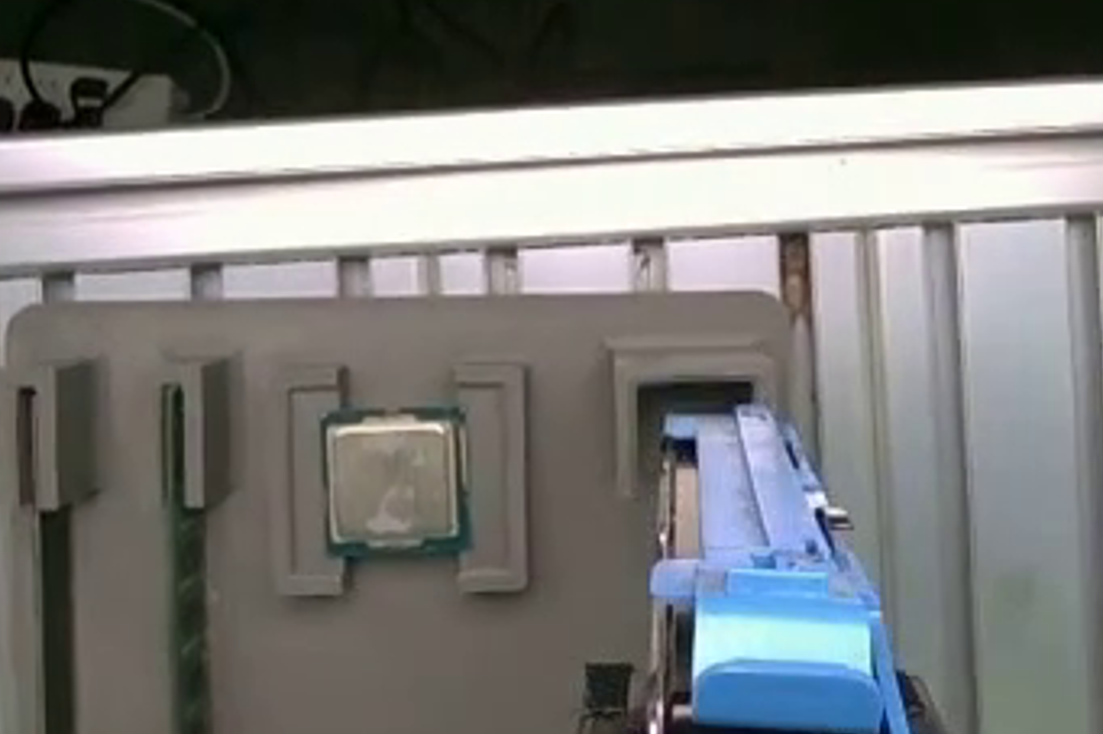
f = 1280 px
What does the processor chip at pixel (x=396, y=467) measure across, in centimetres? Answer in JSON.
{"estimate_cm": 3.4}
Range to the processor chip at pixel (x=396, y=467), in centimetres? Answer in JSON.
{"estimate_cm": 32.8}
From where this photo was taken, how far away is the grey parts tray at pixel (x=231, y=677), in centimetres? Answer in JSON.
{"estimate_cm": 33.9}
